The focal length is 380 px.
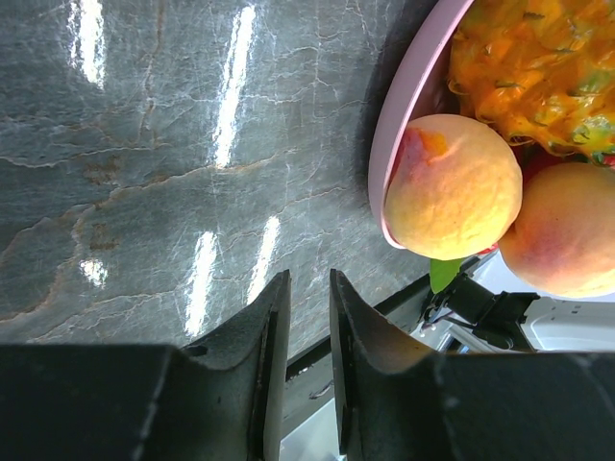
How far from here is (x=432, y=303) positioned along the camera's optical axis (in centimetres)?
57.8

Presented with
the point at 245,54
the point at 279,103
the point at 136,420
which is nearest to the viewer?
the point at 136,420

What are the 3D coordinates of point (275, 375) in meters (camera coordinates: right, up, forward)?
(-0.008, -0.030, 0.079)

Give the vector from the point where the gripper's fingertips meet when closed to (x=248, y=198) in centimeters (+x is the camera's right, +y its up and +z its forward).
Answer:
(-2.7, 3.4, 1.9)

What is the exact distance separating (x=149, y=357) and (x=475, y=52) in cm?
18.5

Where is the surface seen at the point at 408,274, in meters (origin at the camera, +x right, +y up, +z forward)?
(0.109, -0.048, 0.427)

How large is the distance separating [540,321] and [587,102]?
1.446 ft

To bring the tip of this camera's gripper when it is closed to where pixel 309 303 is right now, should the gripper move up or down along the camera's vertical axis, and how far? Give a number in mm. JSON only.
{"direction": "down", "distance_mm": 35}

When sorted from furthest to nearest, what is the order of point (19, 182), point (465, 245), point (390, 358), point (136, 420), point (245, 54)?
1. point (465, 245)
2. point (245, 54)
3. point (19, 182)
4. point (390, 358)
5. point (136, 420)

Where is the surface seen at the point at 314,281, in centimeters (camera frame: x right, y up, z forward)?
(0.1, -3.5, 26.4)

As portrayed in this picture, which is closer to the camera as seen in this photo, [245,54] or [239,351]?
[239,351]

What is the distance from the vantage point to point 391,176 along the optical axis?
7.69 inches

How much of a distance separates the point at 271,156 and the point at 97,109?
0.242ft

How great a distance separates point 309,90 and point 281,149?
0.028m

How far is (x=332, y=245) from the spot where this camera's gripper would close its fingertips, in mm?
104

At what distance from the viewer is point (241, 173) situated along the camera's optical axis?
15.8 cm

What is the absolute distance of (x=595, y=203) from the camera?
0.587 feet

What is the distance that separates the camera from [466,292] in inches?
23.71

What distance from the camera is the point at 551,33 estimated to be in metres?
0.152

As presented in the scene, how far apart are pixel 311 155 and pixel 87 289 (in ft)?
0.365

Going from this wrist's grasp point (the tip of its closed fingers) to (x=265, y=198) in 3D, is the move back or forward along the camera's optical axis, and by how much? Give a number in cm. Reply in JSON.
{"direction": "forward", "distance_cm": 2.8}

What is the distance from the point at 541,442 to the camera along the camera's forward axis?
2.8 centimetres

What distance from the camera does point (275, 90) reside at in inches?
5.77

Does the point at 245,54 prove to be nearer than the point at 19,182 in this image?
No

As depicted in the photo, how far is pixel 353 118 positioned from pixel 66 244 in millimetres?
138

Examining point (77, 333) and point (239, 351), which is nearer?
point (239, 351)

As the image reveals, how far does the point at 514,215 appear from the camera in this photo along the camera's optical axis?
0.196 metres
